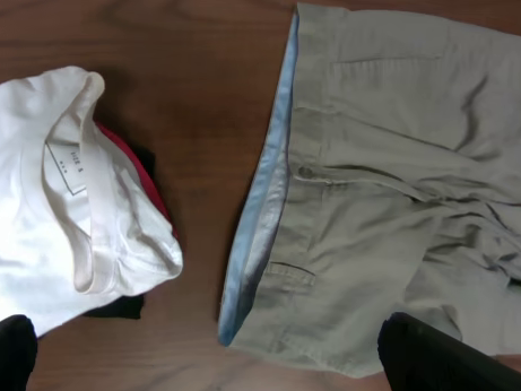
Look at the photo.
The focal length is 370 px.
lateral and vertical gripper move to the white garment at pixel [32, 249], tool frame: 13.7 cm left and 8.4 cm down
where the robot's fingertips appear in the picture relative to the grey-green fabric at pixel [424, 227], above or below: Below
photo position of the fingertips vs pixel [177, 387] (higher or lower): Higher
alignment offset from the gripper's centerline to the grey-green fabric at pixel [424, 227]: 24.7 cm right and 13.6 cm down
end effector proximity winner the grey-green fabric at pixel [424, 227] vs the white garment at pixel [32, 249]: The white garment
